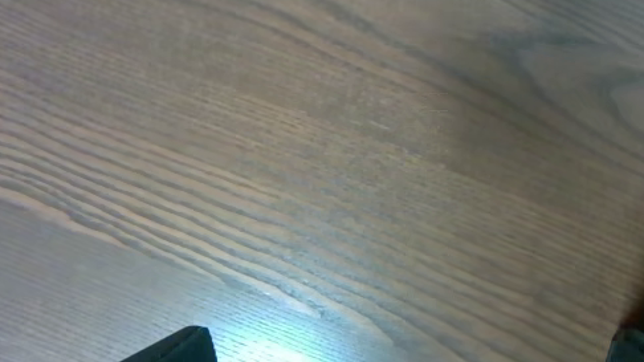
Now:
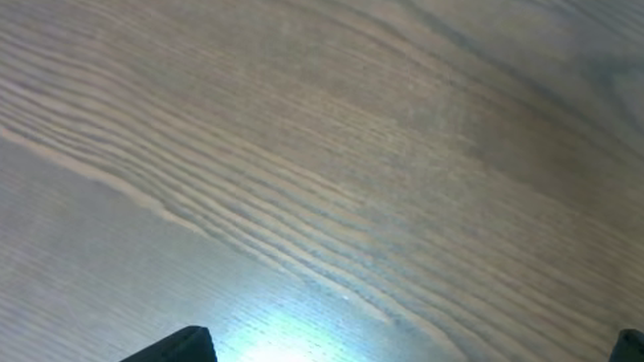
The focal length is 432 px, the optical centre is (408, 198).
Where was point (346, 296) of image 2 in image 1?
[268, 292]
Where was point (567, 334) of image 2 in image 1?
[492, 309]
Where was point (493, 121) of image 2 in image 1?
[403, 104]
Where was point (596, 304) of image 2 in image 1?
[518, 277]
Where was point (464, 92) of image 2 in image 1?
[372, 77]
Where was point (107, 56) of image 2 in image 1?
out of view
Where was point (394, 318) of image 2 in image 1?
[318, 310]
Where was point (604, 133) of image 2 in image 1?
[514, 108]
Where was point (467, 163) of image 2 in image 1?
[380, 149]
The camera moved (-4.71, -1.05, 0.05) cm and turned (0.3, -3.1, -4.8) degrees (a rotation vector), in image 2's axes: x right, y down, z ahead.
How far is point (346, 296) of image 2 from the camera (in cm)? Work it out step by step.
Same point in image 1: (268, 292)
Lens distortion: small
Corrected for the turn = (268, 292) rotated by (-0.3, 3.1, 4.8) degrees = (286, 282)
Disparity in x = 286 − 346 = -60 px
Pixels from centre = 286 − 408 = -122 px
Depth = (focal length × move right − pixels from centre × move ahead) ÷ disparity = (432 × (-4.71) − (-122) × 0.05) ÷ (-60) = (-2034.72 − (-6.1)) ÷ (-60) = -2028.62 ÷ (-60) = 33.8 cm
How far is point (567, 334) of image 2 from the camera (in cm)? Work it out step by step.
Same point in image 1: (492, 309)
Lens distortion: small
Corrected for the turn = (492, 309) rotated by (-0.3, 3.1, 4.8) degrees = (507, 320)
Disparity in x = 507 − 567 = -60 px
Pixels from centre = 507 − 408 = 99 px
Depth = (focal length × move right − pixels from centre × move ahead) ÷ disparity = (432 × (-4.71) − 99 × 0.05) ÷ (-60) = (-2034.72 − 4.95) ÷ (-60) = -2039.67 ÷ (-60) = 34.0 cm
